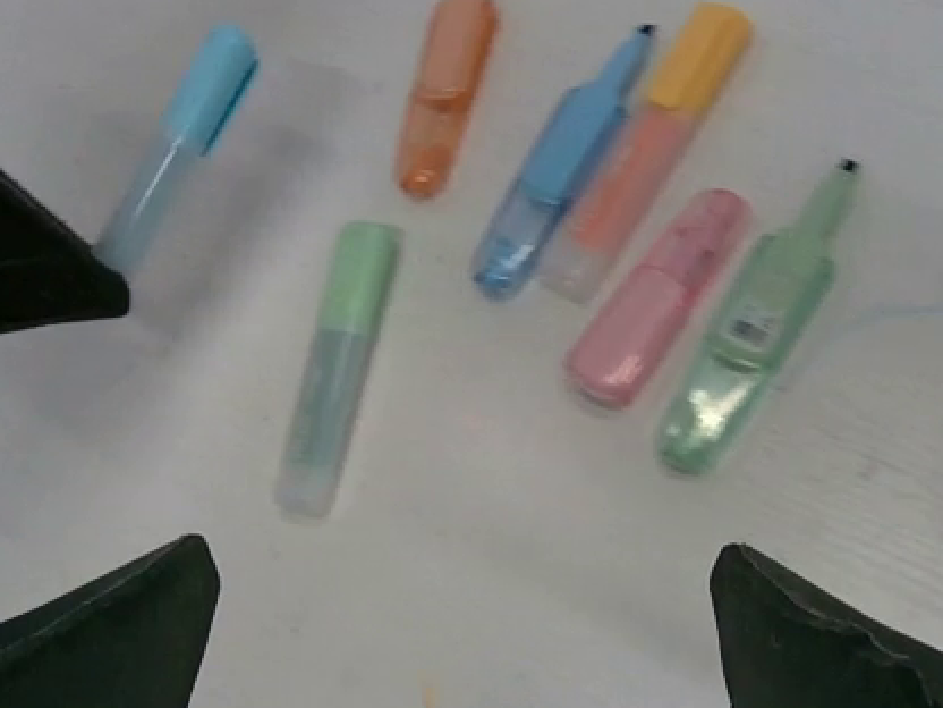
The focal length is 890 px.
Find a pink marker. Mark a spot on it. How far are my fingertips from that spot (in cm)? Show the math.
Where the fingertips would meet: pixel (461, 564), depth ≈ 14.9 cm
Pink marker: pixel (631, 332), depth ≈ 31.0 cm
Forward = object depth - fingertip depth = 31.0 - 14.9 = 16.1 cm
Right of the fingertips ≈ 5.2 cm
Down from the fingertips ≈ -6.3 cm
Total distance = √(forward² + right² + down²) = √(16.1² + 5.2² + (-6.3)²) = 18.1 cm
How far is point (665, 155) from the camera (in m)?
0.320
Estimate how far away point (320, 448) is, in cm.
34.9
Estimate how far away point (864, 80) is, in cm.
30.7
